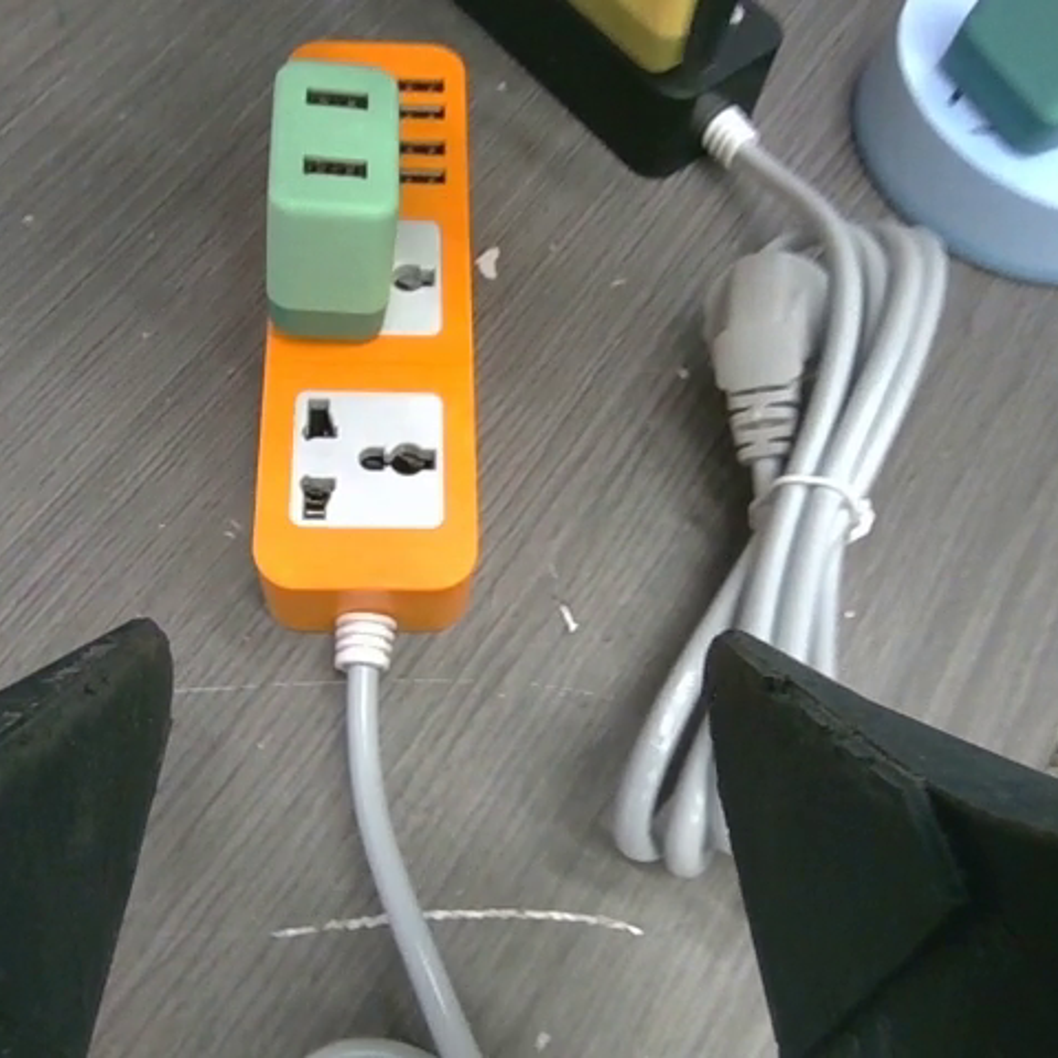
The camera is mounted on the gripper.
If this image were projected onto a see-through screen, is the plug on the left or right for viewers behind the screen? right
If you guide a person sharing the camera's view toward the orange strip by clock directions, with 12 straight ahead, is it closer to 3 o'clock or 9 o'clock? 9 o'clock
